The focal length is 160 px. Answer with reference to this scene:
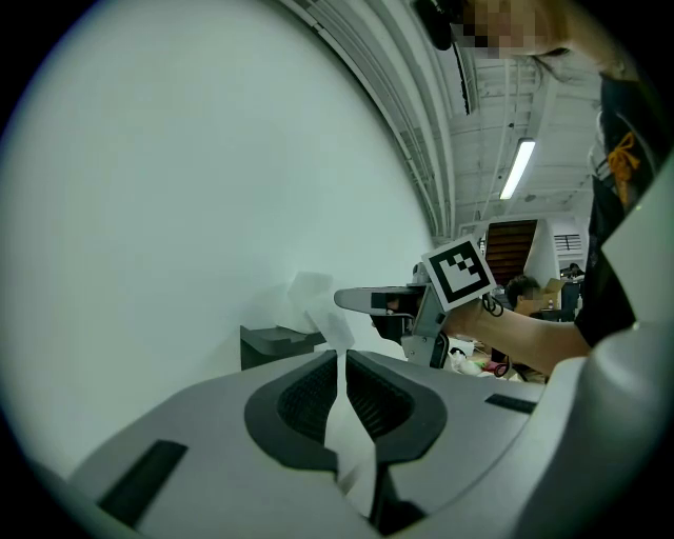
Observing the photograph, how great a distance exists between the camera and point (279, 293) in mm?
298

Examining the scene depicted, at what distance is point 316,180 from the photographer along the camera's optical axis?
0.398 m

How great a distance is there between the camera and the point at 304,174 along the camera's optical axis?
0.363m

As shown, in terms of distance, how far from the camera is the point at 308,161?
0.373 m

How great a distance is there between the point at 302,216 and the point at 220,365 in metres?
0.336

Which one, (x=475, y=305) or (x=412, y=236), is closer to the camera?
(x=475, y=305)

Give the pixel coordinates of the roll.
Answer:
(311,291)

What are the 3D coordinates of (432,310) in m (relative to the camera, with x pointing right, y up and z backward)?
(0.091, -0.039, -0.140)

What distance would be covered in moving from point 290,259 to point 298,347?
18.1 cm

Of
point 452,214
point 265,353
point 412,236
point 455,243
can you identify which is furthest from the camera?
point 452,214

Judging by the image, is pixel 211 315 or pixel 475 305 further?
pixel 211 315

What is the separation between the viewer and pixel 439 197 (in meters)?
1.920

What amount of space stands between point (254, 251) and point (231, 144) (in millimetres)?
208

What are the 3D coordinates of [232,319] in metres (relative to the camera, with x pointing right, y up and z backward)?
(-0.171, -0.079, -0.221)

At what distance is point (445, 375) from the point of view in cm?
6.1

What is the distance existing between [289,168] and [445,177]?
2145mm

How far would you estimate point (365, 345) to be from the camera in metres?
0.563

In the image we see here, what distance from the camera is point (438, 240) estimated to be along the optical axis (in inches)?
142.09
